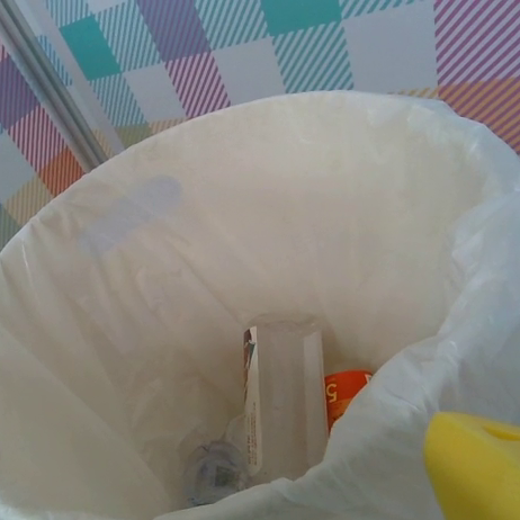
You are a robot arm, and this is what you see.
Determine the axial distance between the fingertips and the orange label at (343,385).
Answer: 0.220 meters
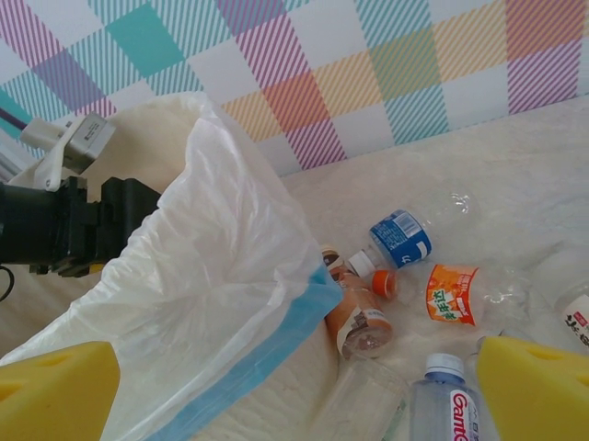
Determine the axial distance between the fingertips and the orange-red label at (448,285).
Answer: 0.222 meters
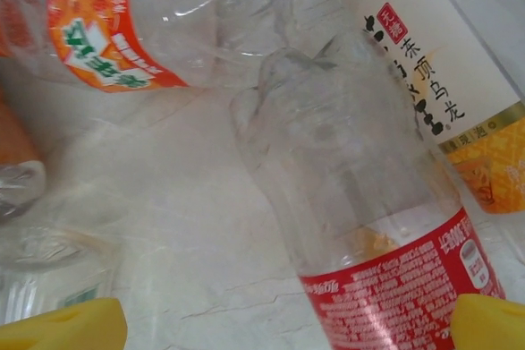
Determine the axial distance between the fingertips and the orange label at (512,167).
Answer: 0.026 meters
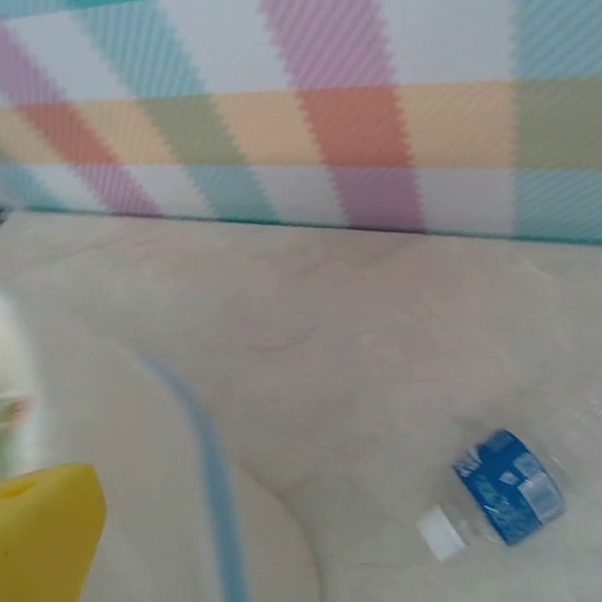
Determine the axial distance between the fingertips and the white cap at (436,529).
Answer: 0.176 meters
